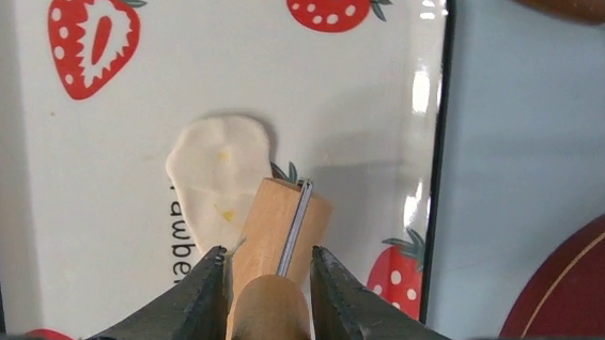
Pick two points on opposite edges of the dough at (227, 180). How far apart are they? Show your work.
True size ≈ 5.7 cm
Edge pixels: (175, 189), (270, 174)
Apparent size = √((270 - 175)² + (189 - 174)²) = 96 px
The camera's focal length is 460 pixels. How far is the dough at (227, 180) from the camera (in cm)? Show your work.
Distance = focal length · true size / apparent size = 460 · 5.7 / 96 = 27.3 cm
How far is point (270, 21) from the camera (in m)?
0.262
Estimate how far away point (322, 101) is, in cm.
28.0
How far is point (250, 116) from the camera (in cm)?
27.2
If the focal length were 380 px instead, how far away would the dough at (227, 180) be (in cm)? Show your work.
Distance = focal length · true size / apparent size = 380 · 5.7 / 96 = 22.6 cm
